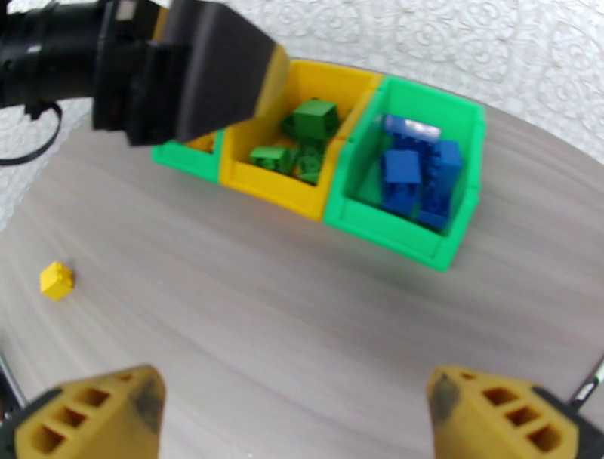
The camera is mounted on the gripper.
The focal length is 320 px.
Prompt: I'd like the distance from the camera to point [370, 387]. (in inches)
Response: 9.3 inches

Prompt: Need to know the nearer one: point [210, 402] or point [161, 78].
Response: point [161, 78]

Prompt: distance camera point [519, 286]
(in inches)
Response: 10.0 inches

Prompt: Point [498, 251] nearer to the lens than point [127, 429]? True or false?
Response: false

